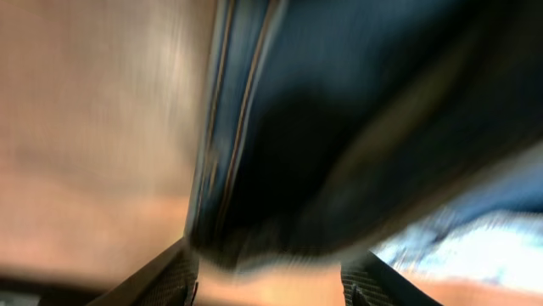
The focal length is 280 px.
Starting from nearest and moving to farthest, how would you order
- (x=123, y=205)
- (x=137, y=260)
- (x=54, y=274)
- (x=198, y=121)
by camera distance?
(x=198, y=121)
(x=123, y=205)
(x=137, y=260)
(x=54, y=274)

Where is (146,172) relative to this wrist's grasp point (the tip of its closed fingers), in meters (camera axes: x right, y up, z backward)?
(-0.046, 0.027, -0.006)

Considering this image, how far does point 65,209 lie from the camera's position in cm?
13.0

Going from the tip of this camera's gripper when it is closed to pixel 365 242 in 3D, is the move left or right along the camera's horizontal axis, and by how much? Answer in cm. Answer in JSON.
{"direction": "right", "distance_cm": 3.5}

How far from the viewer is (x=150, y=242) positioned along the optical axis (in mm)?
156

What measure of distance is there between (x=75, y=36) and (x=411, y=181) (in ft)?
0.31

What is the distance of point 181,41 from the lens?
6.0 centimetres

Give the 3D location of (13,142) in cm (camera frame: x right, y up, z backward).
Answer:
(-8.8, 0.4, -9.2)

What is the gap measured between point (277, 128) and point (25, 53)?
0.06 m

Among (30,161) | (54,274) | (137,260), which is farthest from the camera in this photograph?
(54,274)

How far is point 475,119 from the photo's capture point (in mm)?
63

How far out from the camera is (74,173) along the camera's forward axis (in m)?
0.10

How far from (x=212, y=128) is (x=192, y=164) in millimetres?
21

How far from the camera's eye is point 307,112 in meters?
0.07

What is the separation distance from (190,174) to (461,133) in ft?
0.27

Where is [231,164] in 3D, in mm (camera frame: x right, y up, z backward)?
(-13, -3, -85)

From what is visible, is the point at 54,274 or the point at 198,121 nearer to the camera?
the point at 198,121

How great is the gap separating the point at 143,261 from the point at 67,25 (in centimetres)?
16.4

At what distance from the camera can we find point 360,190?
8.5cm

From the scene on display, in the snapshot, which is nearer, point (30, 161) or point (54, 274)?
point (30, 161)

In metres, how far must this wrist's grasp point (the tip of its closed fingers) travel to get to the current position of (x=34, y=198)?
0.11

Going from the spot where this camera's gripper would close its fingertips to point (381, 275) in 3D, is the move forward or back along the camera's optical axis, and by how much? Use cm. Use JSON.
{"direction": "back", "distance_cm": 2.8}

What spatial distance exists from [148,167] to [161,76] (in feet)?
0.14

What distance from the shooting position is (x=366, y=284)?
0.241 ft

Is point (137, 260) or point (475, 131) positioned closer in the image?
point (475, 131)

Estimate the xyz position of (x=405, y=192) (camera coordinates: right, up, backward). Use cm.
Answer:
(4.1, -1.2, -8.4)

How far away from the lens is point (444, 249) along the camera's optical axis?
0.11 m
